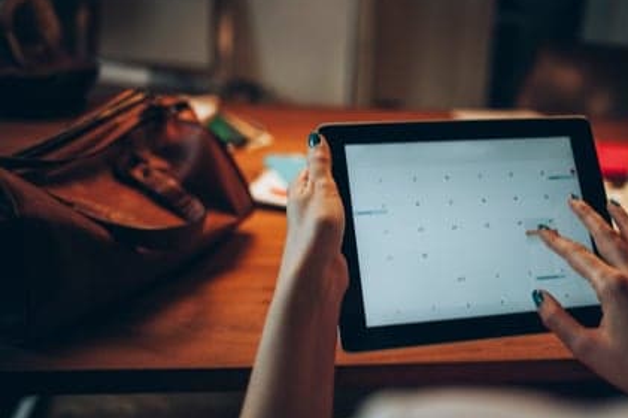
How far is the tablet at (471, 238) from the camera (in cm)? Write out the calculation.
Edges: (345, 221), (610, 221)
Physical size: about 30.8 cm
Size in the image = 610 - 345 = 265 px
Focal length: about 720 px
Distance from the camera = focal length * physical size / size in the image = 720 * 30.8 / 265 = 83.7 cm
